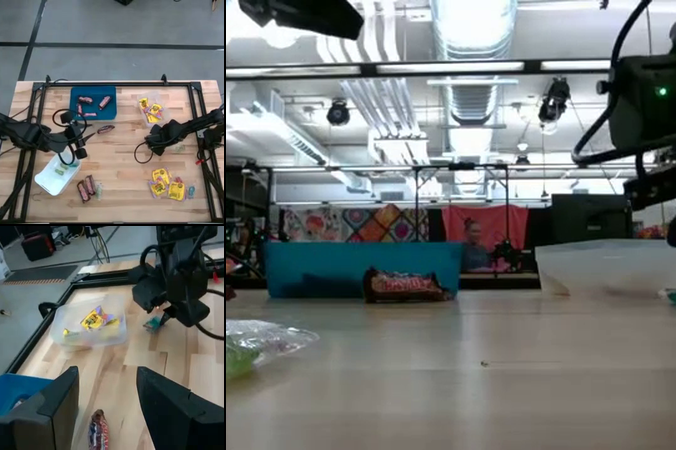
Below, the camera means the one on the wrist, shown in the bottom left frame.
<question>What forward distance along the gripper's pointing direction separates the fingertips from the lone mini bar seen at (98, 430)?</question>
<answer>15.7 cm</answer>
